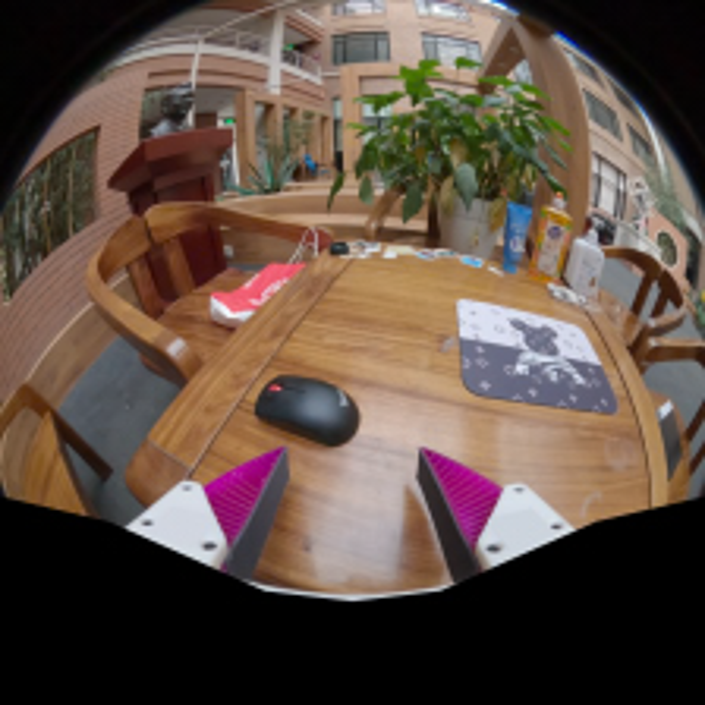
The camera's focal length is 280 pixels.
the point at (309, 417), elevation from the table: 22 mm
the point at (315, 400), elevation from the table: 26 mm
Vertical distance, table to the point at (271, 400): 21 mm
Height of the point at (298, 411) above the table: 23 mm
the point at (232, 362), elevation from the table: 0 mm
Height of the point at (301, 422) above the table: 18 mm
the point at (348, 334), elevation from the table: 0 mm
